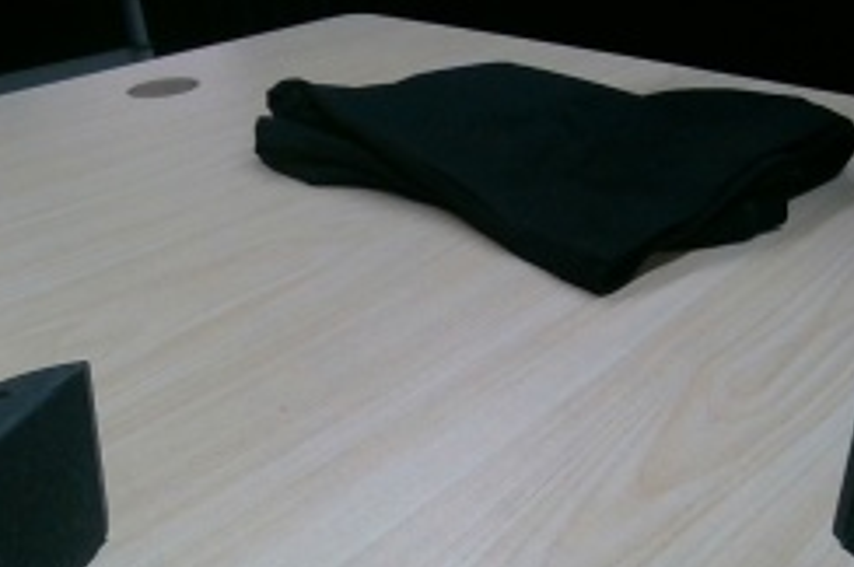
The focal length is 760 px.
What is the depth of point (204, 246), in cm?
32.3
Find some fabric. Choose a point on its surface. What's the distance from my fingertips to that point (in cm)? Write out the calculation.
Where the fingertips would meet: at (467, 386), depth: about 11.4 cm
Fabric: at (596, 173), depth: about 32.1 cm
Forward = object depth - fingertip depth = 32.1 - 11.4 = 20.7 cm
Right of the fingertips: about 7.2 cm
Down from the fingertips: about -7.6 cm
Straight-line distance = sqrt(forward^2 + right^2 + down^2) = sqrt(20.7^2 + 7.2^2 + (-7.6)^2) = 23.2 cm
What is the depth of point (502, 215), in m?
0.304
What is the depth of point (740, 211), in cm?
30.1
